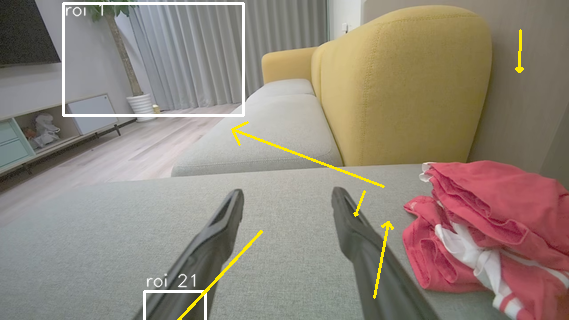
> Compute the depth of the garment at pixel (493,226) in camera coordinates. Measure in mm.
approximately 184 mm
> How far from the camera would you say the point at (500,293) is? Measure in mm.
approximately 164 mm
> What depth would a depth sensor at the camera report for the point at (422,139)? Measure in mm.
approximately 536 mm
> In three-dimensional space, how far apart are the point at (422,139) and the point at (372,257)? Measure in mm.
approximately 572 mm
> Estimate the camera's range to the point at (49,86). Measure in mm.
approximately 2118 mm
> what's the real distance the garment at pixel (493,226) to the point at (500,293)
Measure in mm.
approximately 54 mm
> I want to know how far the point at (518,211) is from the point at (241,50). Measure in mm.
approximately 3923 mm
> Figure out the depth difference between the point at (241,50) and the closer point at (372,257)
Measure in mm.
approximately 3348 mm
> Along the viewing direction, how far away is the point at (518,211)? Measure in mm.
approximately 181 mm
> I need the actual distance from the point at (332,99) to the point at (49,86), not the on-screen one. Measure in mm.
approximately 2952 mm
